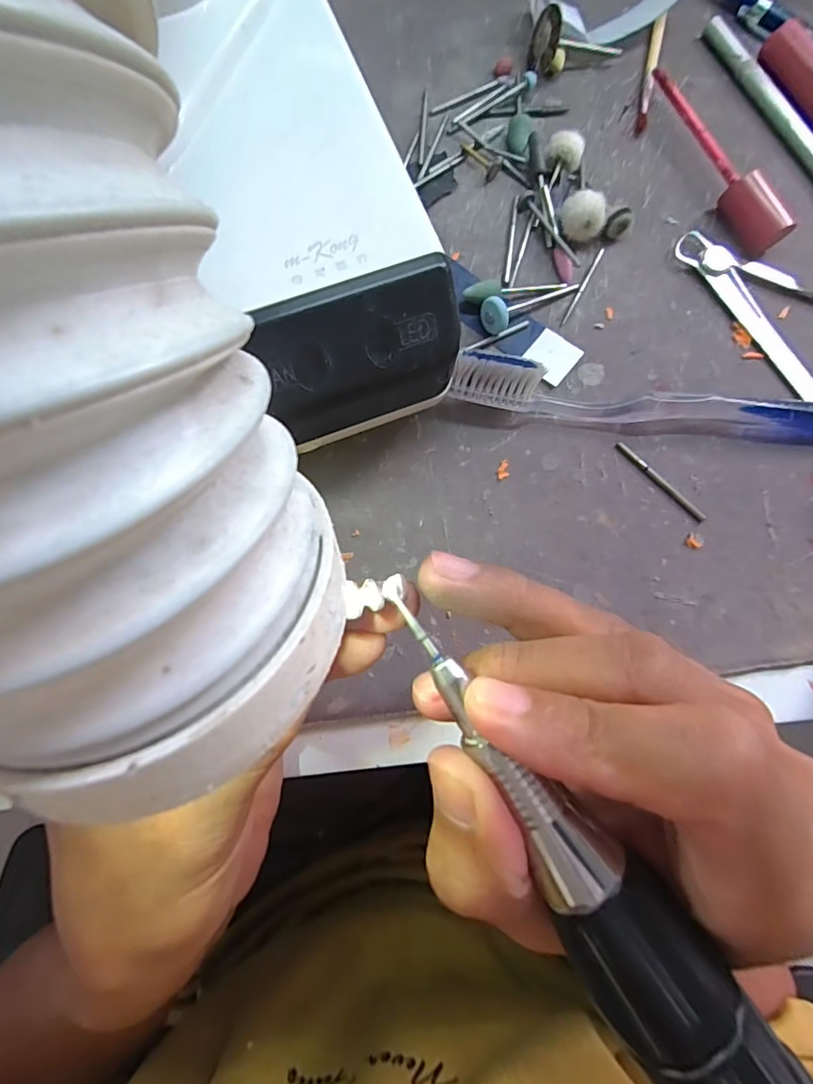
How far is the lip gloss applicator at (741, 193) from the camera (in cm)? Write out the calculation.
Edges: (655, 69), (773, 246)
True size ~ 9.4 cm
Size in pixels = sqrt((773 - 655)**2 + (246 - 69)**2) = 213 px
Focal length ~ 520 px
Depth = focal length * true size / size in pixels = 520 * 9.4 / 213 = 22.9 cm
